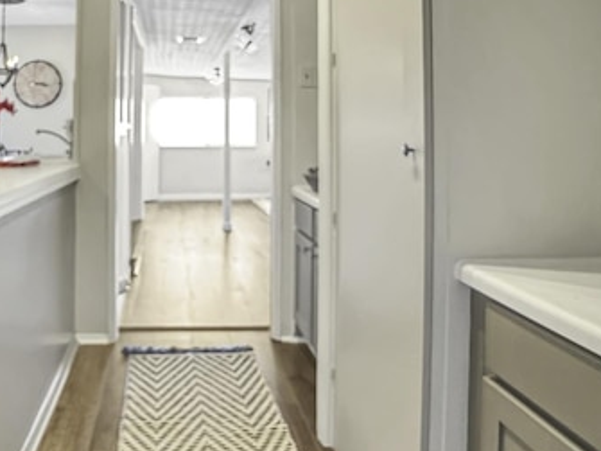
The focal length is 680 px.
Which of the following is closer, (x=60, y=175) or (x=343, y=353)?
(x=343, y=353)

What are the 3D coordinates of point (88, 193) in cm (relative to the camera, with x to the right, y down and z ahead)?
(-111, -17, 344)

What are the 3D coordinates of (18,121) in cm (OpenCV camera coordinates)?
(-327, -122, 751)

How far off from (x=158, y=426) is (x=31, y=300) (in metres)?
0.69

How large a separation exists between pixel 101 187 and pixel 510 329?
2.67 m

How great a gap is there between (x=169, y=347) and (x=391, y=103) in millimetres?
2265

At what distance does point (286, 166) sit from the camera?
12.1 feet

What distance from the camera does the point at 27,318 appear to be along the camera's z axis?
7.03 ft

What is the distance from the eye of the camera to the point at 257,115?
12481mm

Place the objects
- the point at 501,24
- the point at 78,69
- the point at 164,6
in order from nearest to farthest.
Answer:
the point at 501,24 → the point at 78,69 → the point at 164,6

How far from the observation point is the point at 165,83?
11949mm

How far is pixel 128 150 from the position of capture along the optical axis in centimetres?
467

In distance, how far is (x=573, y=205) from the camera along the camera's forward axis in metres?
1.45

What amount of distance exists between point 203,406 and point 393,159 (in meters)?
1.52

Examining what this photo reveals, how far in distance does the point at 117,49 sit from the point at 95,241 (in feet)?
3.35

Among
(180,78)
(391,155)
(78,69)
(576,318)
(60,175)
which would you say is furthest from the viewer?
(180,78)

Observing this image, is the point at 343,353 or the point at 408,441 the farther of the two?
the point at 343,353

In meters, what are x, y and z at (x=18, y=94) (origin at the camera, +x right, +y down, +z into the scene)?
(-3.27, -1.53, 7.50)

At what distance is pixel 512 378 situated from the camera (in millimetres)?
1221

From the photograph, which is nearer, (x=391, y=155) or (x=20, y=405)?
(x=391, y=155)

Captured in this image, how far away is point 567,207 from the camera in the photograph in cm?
145

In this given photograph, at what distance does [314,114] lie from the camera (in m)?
3.67

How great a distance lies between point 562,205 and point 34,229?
64.6 inches
